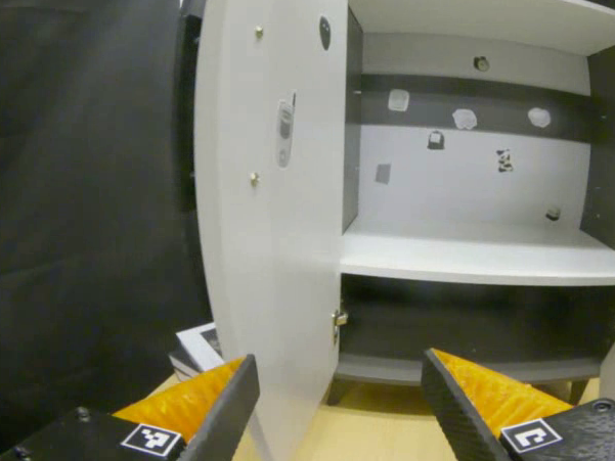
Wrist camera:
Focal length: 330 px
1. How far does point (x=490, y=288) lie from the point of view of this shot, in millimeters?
~581 millimeters
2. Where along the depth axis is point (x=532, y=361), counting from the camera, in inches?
~15.1 inches
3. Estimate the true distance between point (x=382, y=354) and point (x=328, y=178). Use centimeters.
~33.0 centimeters
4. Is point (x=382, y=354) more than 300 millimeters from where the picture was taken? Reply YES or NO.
YES
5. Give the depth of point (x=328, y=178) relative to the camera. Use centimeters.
~31.6 centimeters
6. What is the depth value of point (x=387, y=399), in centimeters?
~50.1 centimeters
